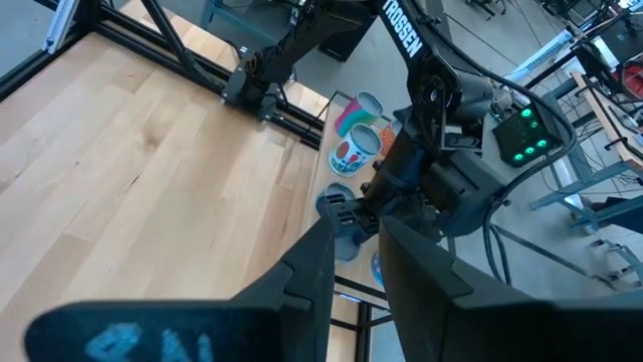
How far from the camera would you say the spot at pixel (526, 269) is in millimetres? Answer: about 2650 millimeters
quick q: the spot at pixel (546, 336) under 80 millimeters from the cam? Answer: yes
Could you estimate how far the spot at pixel (437, 55) is from the camera in millimetres? Answer: about 325 millimeters
